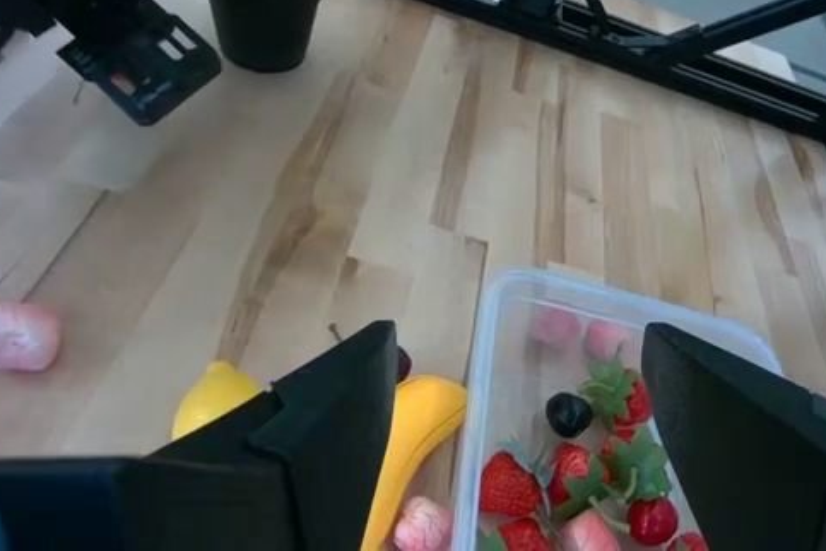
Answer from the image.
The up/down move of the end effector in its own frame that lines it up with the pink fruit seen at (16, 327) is 58 millimetres down.
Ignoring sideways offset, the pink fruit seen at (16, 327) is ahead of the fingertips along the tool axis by 115 millimetres.
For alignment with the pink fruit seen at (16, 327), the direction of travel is left.
